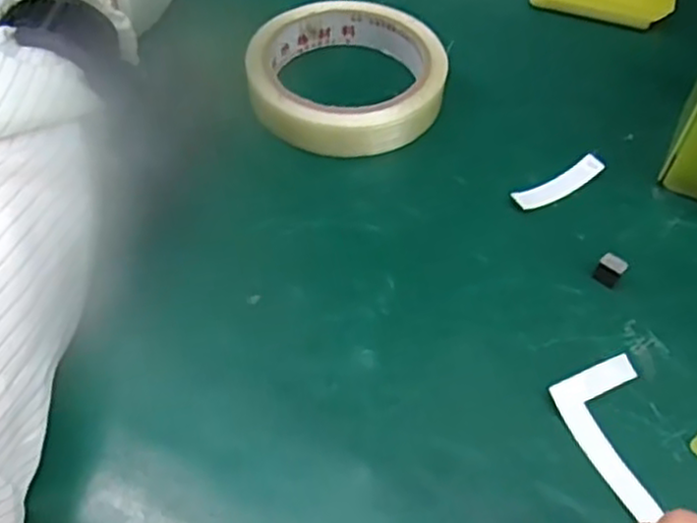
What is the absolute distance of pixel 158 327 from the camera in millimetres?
268

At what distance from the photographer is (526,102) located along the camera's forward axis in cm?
36.6

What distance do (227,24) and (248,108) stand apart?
78mm

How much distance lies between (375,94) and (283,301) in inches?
5.77

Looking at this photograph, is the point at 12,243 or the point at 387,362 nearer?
the point at 12,243

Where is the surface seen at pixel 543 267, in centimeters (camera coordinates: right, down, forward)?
(8.3, 0.3, 30.5)

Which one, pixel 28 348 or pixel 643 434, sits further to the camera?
pixel 643 434

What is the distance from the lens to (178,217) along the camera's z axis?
0.980 ft

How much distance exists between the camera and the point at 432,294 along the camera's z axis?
0.965ft

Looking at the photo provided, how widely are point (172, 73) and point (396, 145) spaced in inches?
4.62

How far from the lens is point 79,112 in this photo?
0.269 metres

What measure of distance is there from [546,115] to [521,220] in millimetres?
75

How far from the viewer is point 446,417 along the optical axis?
260mm

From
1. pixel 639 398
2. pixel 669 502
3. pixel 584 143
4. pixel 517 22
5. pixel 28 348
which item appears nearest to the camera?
pixel 28 348

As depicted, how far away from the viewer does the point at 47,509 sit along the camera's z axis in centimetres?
23.1

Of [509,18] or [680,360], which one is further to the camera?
[509,18]

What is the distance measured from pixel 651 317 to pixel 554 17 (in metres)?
0.206

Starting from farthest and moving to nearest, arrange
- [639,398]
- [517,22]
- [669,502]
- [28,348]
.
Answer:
[517,22]
[639,398]
[669,502]
[28,348]

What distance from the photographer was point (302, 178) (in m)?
0.328

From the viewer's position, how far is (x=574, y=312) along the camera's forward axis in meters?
0.291

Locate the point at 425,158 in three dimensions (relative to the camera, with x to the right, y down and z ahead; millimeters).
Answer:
(37, -49, 344)

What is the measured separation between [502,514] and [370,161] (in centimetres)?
17.0

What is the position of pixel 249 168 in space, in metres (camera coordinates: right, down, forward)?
(-0.045, -0.042, 0.324)
